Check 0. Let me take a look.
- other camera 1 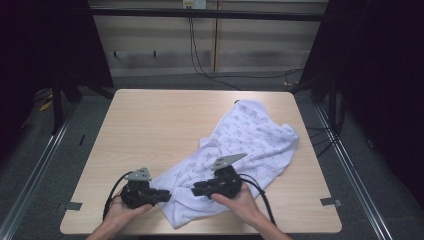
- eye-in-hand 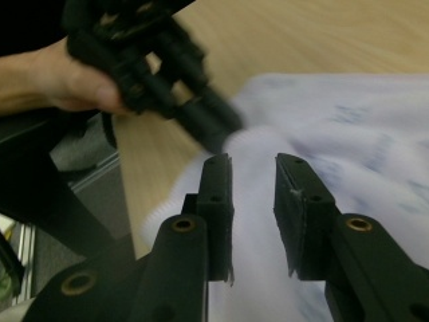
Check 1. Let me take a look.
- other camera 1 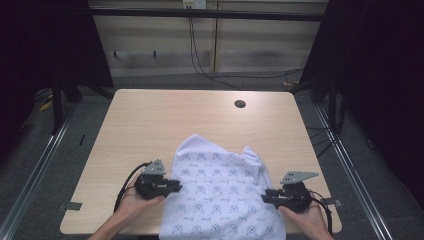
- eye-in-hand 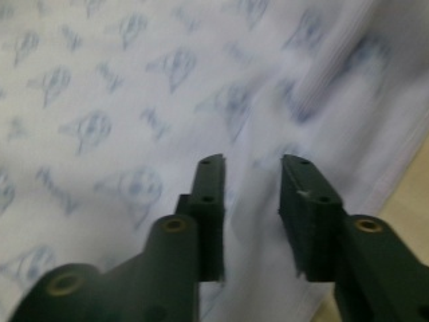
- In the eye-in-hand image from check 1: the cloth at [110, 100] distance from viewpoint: 7.1 inches.
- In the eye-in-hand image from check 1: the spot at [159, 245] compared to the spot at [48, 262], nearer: The spot at [159, 245].
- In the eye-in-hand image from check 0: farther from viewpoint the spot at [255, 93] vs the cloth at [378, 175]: The spot at [255, 93].
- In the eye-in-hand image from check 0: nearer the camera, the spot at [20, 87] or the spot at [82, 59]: The spot at [82, 59].
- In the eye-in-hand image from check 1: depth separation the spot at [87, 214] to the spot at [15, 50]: 2.8 inches.
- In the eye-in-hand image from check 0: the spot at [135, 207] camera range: 9.2 inches.
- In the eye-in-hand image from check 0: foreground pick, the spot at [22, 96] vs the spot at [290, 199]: The spot at [290, 199].
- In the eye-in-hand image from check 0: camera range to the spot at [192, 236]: 2.6 inches.
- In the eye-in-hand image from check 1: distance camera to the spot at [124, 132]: 6.6 inches.
